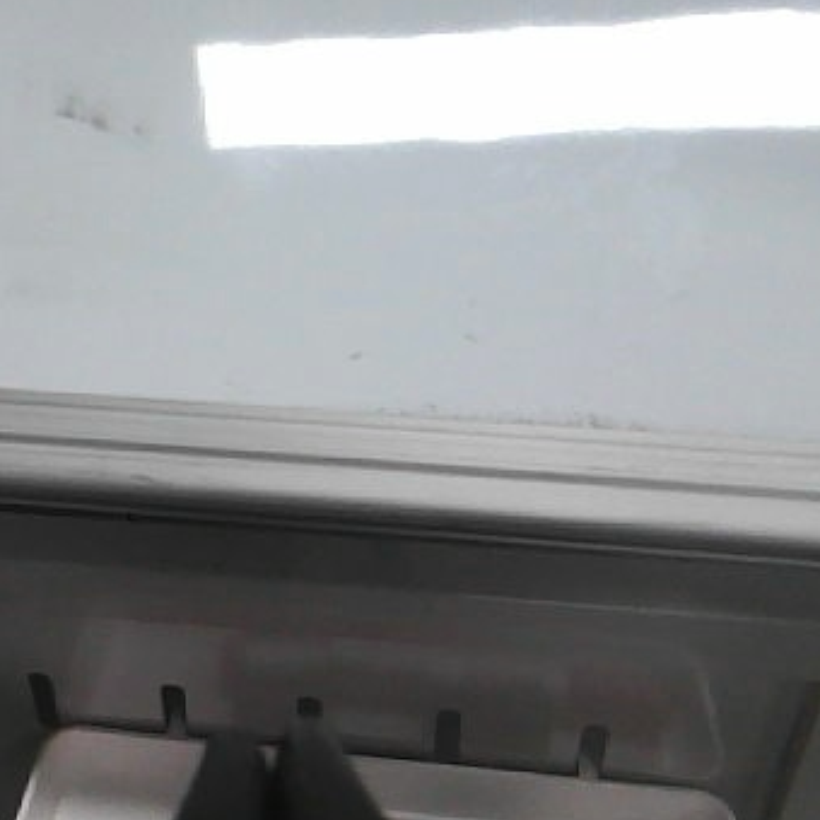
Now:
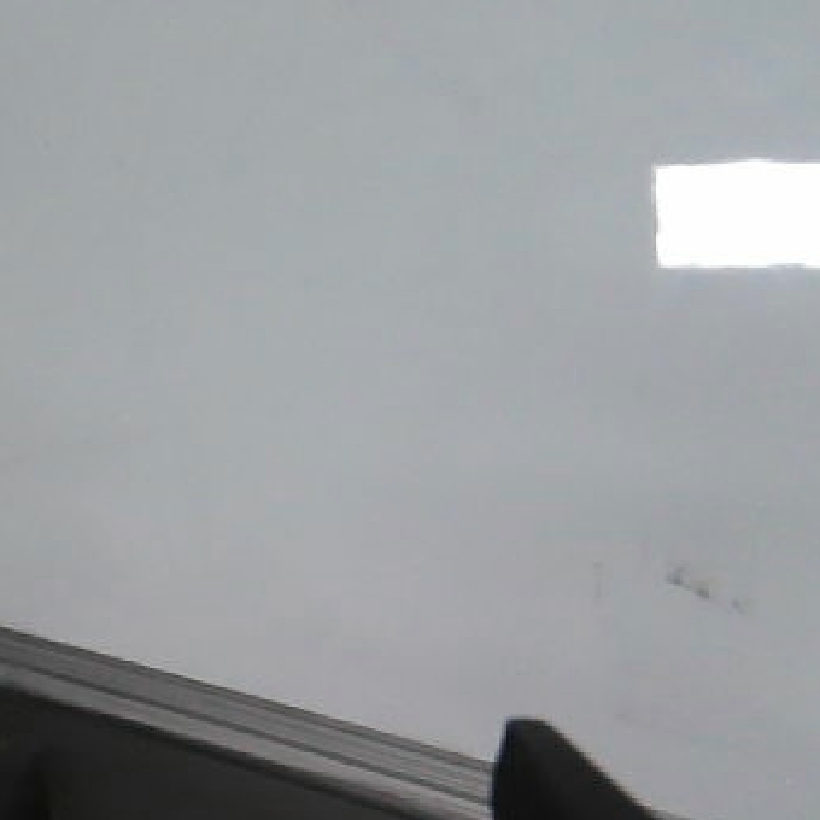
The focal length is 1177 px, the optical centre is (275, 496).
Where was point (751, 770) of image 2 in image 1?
[171, 324]
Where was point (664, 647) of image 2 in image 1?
[60, 197]
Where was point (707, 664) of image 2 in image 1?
[112, 208]
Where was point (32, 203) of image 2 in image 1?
out of view
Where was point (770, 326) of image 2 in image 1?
out of view
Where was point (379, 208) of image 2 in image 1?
out of view
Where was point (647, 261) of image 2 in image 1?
out of view
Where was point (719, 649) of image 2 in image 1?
[124, 188]
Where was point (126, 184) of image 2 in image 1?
out of view
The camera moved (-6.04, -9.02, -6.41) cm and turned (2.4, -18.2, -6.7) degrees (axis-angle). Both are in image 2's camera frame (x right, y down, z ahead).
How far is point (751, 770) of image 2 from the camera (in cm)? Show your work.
Match in image 1: (171, 324)
Lens distortion: small
With the camera's turn undone = (171, 324) rotated by (-2.4, 18.2, 6.7) degrees = (567, 382)
Disparity in y = 382 - 770 = -388 px
Pixels from centre = 382 - 496 = -114 px
Depth = (focal length * move down - pixels from centre * move ahead) / disparity = (1177 * (-9.02) - (-114) * (-6.41)) / (-388) = (-10616.54 - 730.74) / (-388) = -11347.28 / (-388) = 29.2 cm
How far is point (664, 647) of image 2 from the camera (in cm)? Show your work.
Match in image 1: (60, 197)
Lens distortion: small
With the camera's turn undone = (60, 197) rotated by (-2.4, 18.2, 6.7) degrees = (470, 249)
Disparity in y = 249 - 647 = -398 px
Pixels from centre = 249 - 496 = -247 px
Depth = (focal length * move down - pixels from centre * move ahead) / disparity = (1177 * (-9.02) - (-247) * (-6.41)) / (-398) = (-10616.54 - 1583.27) / (-398) = -12199.81 / (-398) = 30.7 cm
